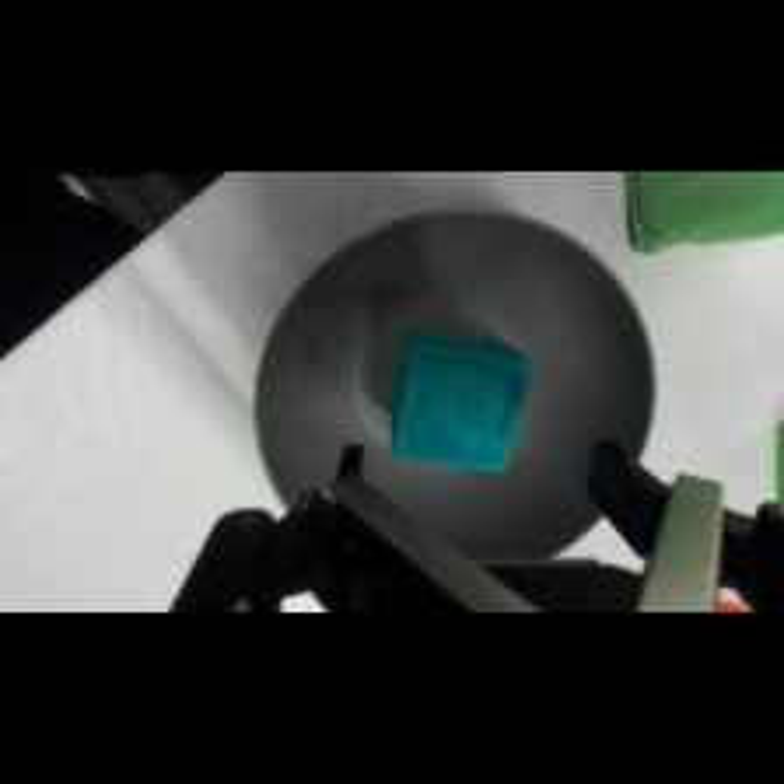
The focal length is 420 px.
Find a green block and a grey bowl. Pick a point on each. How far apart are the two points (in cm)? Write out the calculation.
Green block: pixel (701, 211), depth ~ 19.6 cm
Grey bowl: pixel (334, 299), depth ~ 19.8 cm
Gap in the image plane ~ 17.5 cm
Depth gap = 19.8 - 19.6 = 0.2 cm
Straight-line distance = sqrt(gap in the image plane**2 + depth gap**2) = sqrt(17.5**2 + 0.2**2) = 17.5 cm
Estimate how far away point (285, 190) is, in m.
0.211
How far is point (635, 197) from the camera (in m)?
0.211
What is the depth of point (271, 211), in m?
0.214
